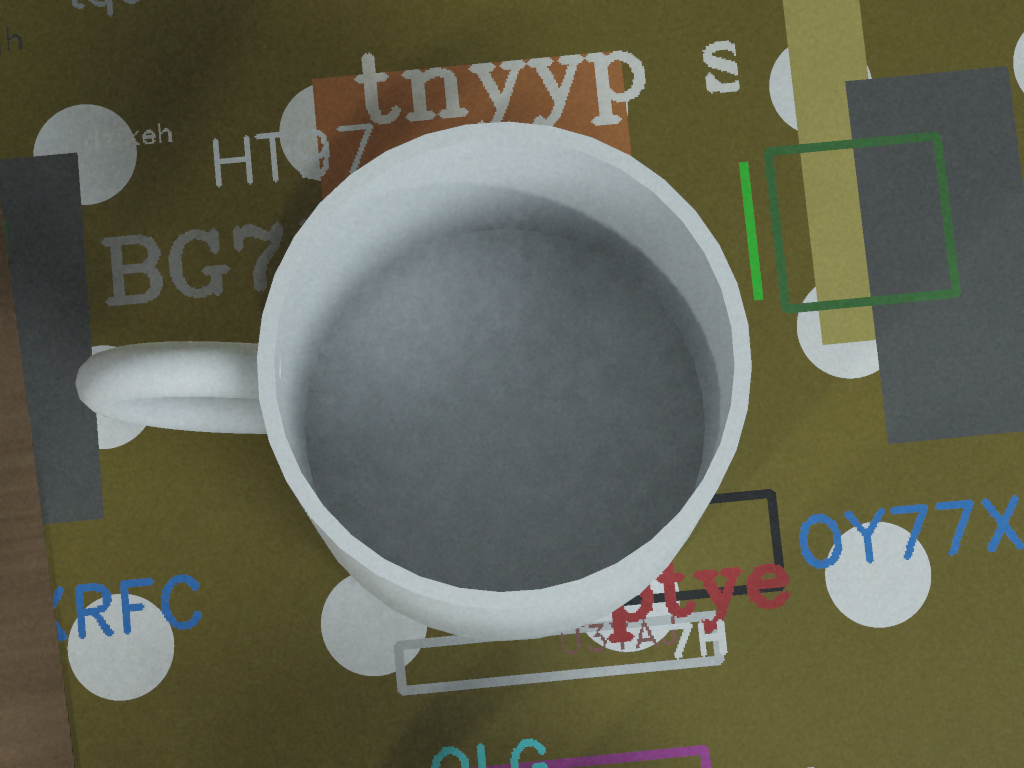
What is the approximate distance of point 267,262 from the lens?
0.565 m

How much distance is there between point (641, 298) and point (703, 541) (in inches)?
1.99

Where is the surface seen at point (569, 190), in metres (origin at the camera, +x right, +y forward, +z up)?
(0.011, 0.520, 0.036)

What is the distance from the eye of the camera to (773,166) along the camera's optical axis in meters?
0.569

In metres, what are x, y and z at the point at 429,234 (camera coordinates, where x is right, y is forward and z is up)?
(-0.016, 0.554, 0.030)

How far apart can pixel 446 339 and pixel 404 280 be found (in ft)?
0.049

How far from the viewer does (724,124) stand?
0.570m

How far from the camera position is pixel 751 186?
0.568 meters

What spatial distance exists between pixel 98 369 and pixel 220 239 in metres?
0.073

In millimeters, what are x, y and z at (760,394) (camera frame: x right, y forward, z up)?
(50, 561, -2)

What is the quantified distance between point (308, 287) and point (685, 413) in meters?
0.090

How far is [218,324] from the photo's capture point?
0.563 meters

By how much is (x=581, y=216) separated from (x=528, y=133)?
5.1 cm

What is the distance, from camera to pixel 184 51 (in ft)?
1.879

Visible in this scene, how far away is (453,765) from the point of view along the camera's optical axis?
0.549 metres

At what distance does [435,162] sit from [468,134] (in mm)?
12

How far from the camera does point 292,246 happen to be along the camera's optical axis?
1.596 feet

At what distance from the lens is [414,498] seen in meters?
0.554
